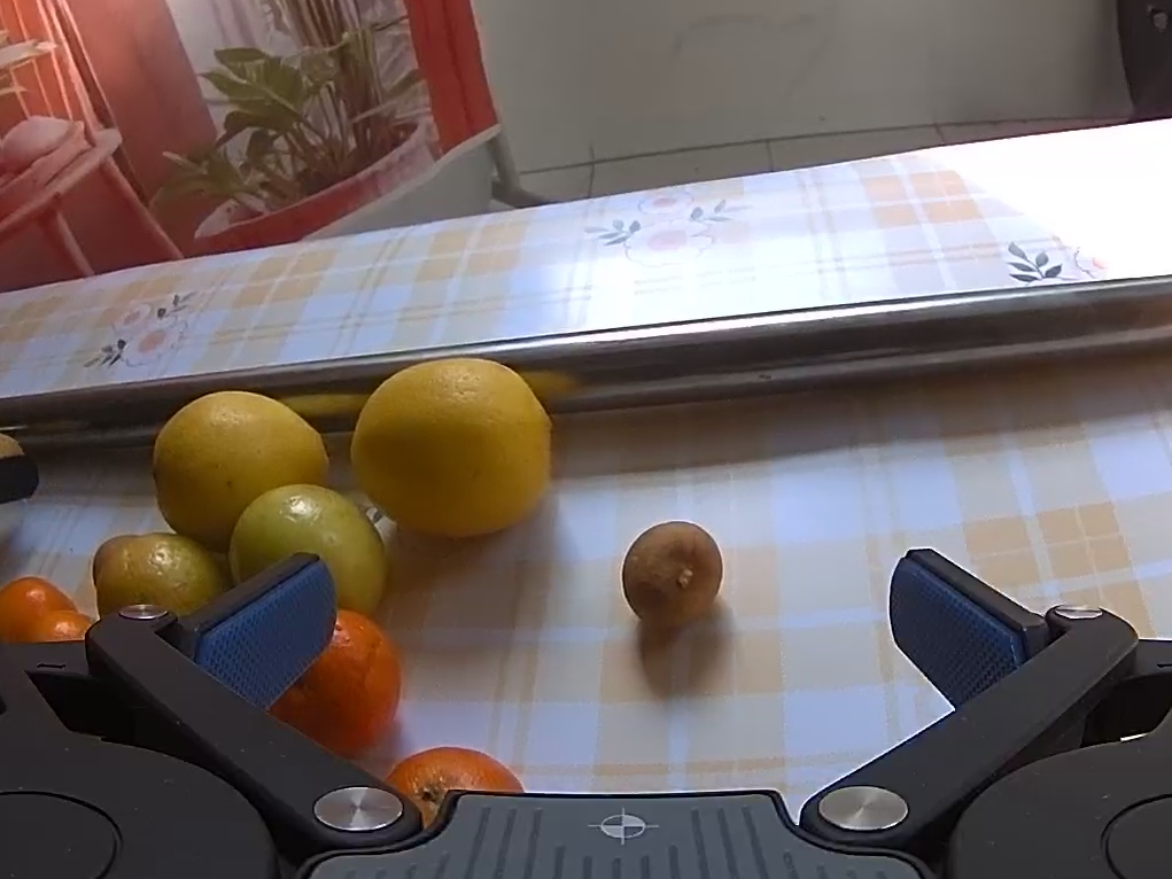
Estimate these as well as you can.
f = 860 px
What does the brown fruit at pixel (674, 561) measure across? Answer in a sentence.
The real width of the brown fruit at pixel (674, 561) is roughly 2.7 cm.

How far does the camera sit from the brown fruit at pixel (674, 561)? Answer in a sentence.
Measured from the camera, the brown fruit at pixel (674, 561) is 22.0 cm away.

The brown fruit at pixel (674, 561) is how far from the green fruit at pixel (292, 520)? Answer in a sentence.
As the crow flies, the green fruit at pixel (292, 520) to the brown fruit at pixel (674, 561) is 10.8 cm.

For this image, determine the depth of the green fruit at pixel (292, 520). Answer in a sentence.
The camera is separated from the green fruit at pixel (292, 520) by 23.0 cm.

